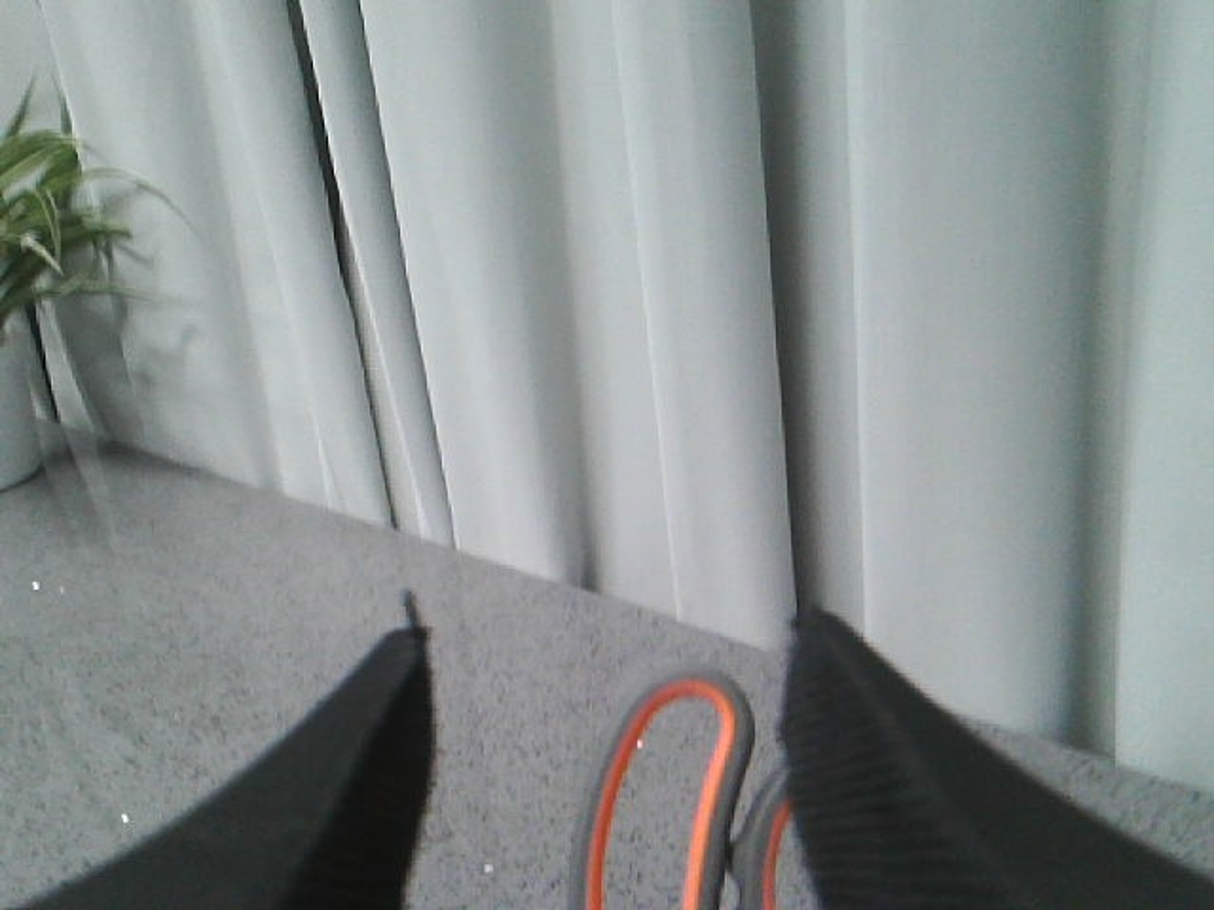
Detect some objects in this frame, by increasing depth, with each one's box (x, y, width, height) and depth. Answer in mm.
gray and orange scissors: [569, 669, 220, 241]; 211 mm
white curtain: [2, 0, 1212, 787]; 405 mm
green potted plant: [0, 85, 146, 404]; 807 mm

